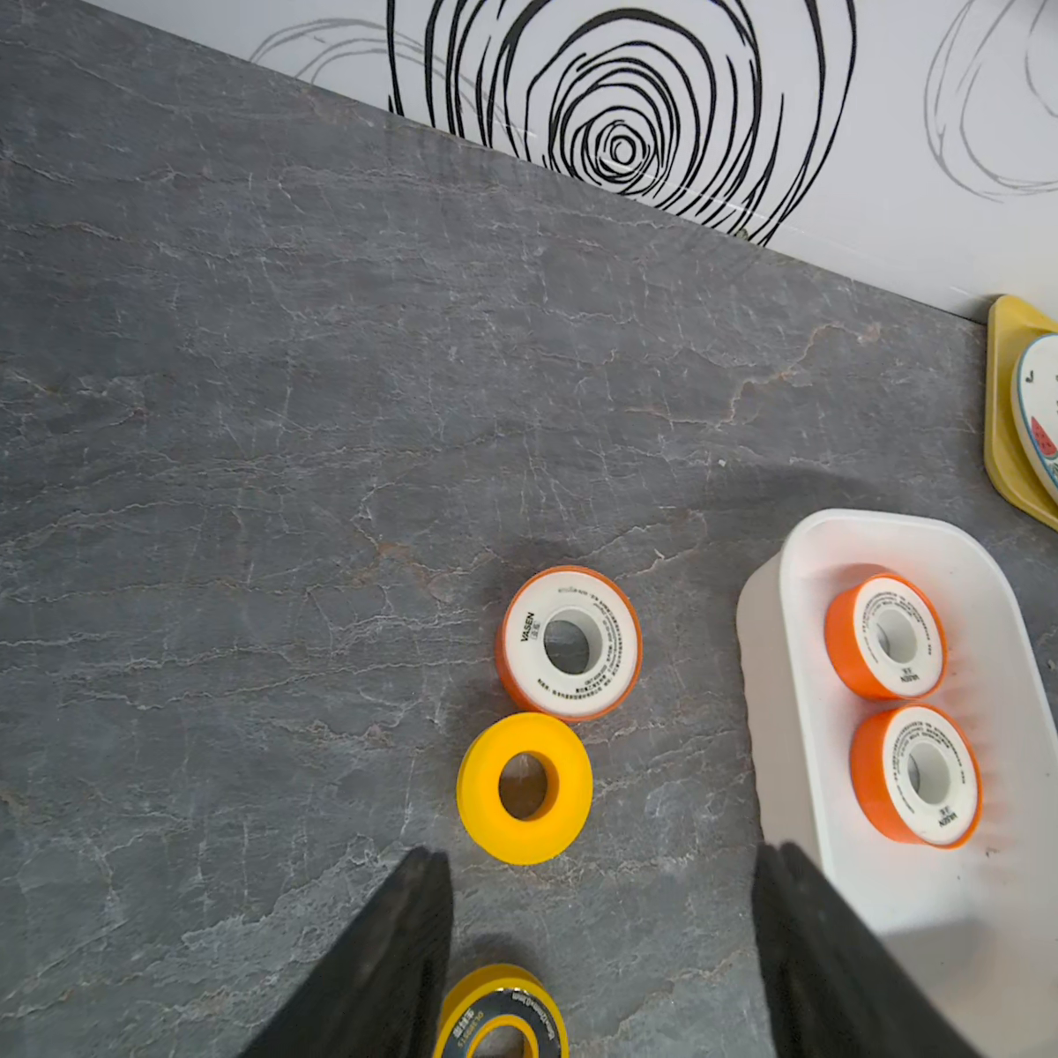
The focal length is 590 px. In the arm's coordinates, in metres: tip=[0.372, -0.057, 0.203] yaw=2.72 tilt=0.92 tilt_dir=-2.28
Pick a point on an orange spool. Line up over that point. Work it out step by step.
Orange spool: at (569, 643)
Going straight down, the gripper lands at: (450, 830)
Gap right in the image ≈ 0.054 m
Gap up in the image ≈ 0.082 m
Image right, in the arm's axes = (cos(yaw), sin(yaw)) = (cos(2.72), sin(2.72)) = (-0.912, 0.409)
Image up, in the arm's axes = (-sin(yaw), cos(yaw)) = (-0.409, -0.912)
Move = gap right × image right + gap up × image up = 0.054 × (-0.912, 0.409) + 0.082 × (-0.409, -0.912) = (-0.083, -0.053) m
New position = tip + move = (0.372, -0.057) + (-0.083, -0.053) = (0.289, -0.110) m
Length of the move = √((-0.083)² + (-0.053)²) = 0.098 m
Lined up already (within 0.02 m)? 0.098 ≥ 0.02, so no
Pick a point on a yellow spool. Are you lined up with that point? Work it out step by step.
Yellow spool: at (525, 787)
Going straight down, the gripper lands at: (450, 830)
Gap right in the image ≈ 0.033 m
Gap up in the image ≈ 0.016 m
Image right, in the arm's axes = (cos(yaw), sin(yaw)) = (cos(2.72), sin(2.72)) = (-0.912, 0.409)
Image up, in the arm's axes = (-sin(yaw), cos(yaw)) = (-0.409, -0.912)
Move = gap right × image right + gap up × image up = 0.033 × (-0.912, 0.409) + 0.016 × (-0.409, -0.912) = (-0.037, -0.001) m
New position = tip + move = (0.372, -0.057) + (-0.037, -0.001) = (0.335, -0.058) m
Length of the move = √((-0.037)² + (-0.001)²) = 0.037 m
Lined up (within 0.02 m)? 0.037 ≥ 0.02, so no
